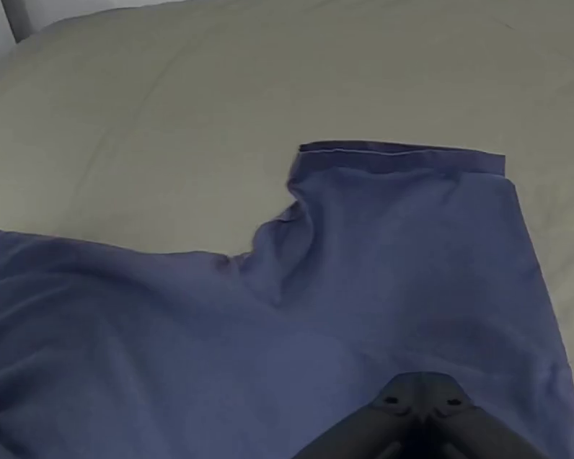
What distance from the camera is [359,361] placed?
22.3 centimetres

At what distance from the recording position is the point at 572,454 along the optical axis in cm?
15.0

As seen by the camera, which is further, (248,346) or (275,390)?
(248,346)

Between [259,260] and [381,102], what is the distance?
21.7cm

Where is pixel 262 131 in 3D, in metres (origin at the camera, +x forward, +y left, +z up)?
(0.402, 0.026, 0.095)

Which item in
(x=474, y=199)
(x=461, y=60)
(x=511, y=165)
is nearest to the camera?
(x=474, y=199)

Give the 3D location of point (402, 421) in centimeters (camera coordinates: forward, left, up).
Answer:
(8.1, -2.3, -4.2)

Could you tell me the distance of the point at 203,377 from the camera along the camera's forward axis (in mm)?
240

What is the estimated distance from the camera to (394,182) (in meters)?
0.30

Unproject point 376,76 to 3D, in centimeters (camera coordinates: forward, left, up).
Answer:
(43.7, -9.6, 17.4)

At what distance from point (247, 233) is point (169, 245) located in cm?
6.5

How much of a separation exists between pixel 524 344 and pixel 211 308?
19.4 centimetres

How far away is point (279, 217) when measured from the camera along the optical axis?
0.31m

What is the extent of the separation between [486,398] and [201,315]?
0.591 ft

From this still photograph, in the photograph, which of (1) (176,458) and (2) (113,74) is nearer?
(1) (176,458)

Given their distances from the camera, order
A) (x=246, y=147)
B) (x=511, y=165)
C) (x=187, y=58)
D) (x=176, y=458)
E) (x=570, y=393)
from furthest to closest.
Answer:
(x=187, y=58)
(x=246, y=147)
(x=511, y=165)
(x=176, y=458)
(x=570, y=393)

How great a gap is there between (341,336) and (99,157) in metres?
0.35

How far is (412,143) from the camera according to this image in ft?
1.12

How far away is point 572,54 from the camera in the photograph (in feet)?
1.33

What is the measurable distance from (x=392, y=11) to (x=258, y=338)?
0.57 meters

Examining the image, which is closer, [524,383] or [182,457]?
[524,383]

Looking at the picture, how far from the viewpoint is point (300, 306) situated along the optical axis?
0.840 feet

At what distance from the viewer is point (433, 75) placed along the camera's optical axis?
1.378ft
